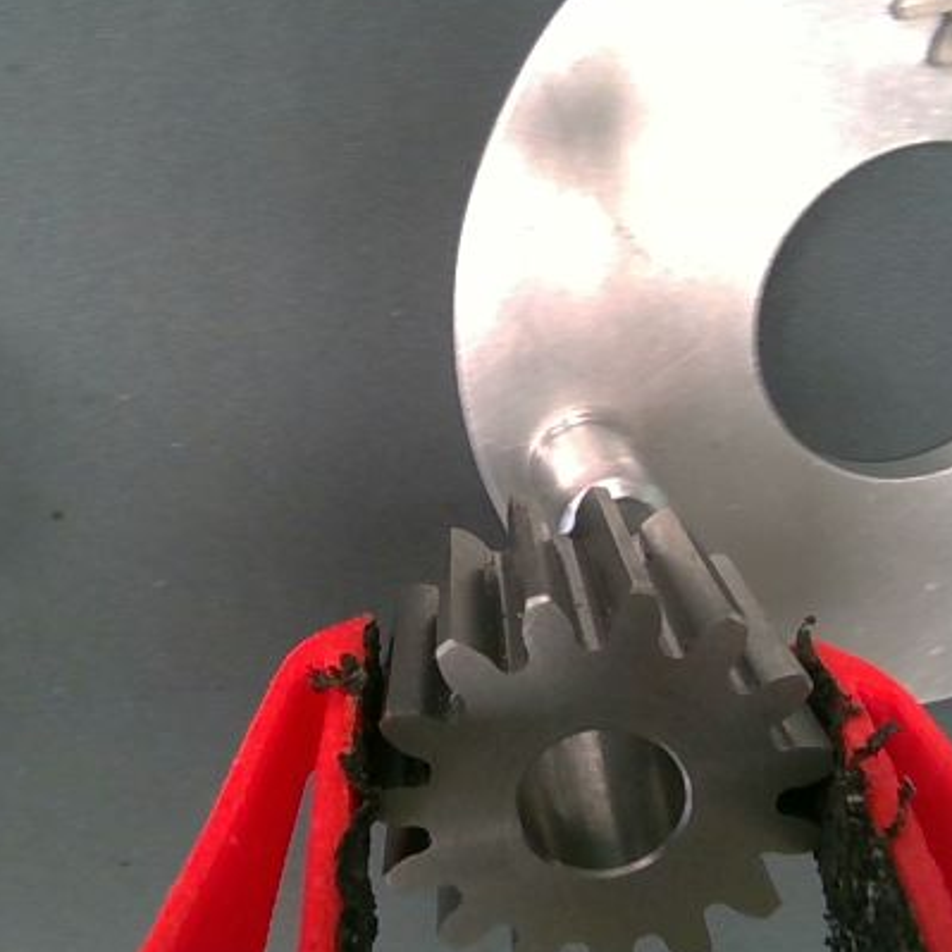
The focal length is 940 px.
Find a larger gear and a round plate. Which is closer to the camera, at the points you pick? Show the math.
Larger gear: at (597, 695), depth ≈ 7.9 cm
Round plate: at (728, 68), depth ≈ 13.1 cm
Comparison: 7.9 < 13.1
Closer: larger gear
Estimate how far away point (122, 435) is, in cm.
14.7
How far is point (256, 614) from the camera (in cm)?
15.9
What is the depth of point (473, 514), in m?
0.155
